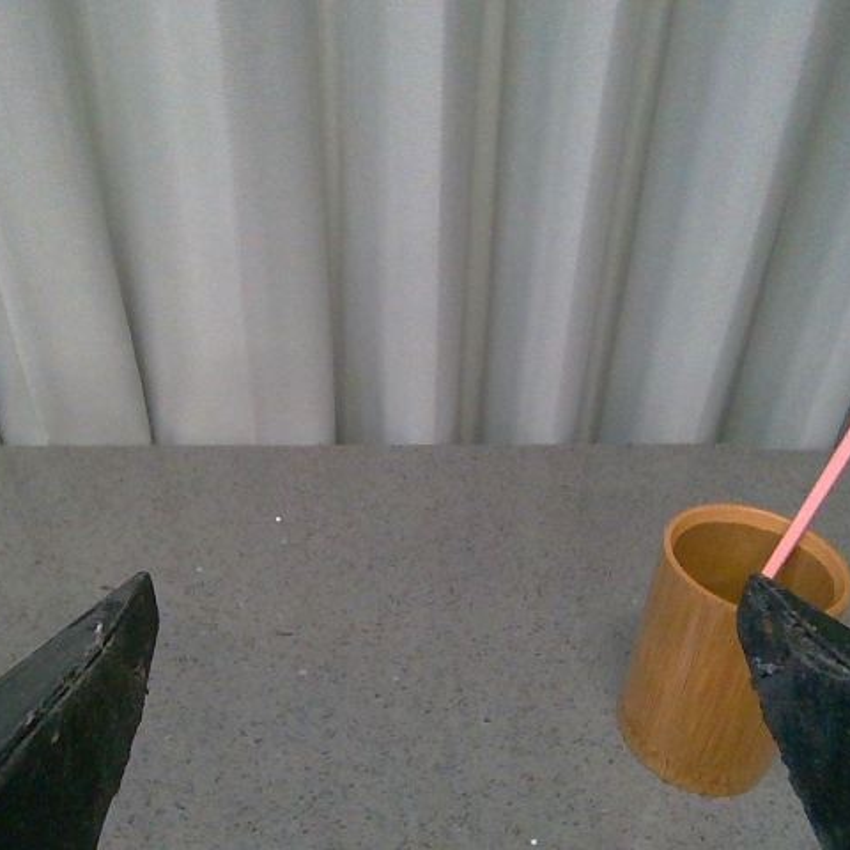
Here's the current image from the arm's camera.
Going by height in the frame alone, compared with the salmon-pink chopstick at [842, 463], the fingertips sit lower.
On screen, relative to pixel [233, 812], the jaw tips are higher.
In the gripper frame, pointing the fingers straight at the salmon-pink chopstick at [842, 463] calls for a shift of 21.1 cm right and 10.8 cm down.
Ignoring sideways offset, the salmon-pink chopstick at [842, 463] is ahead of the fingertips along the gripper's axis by 20.4 cm.
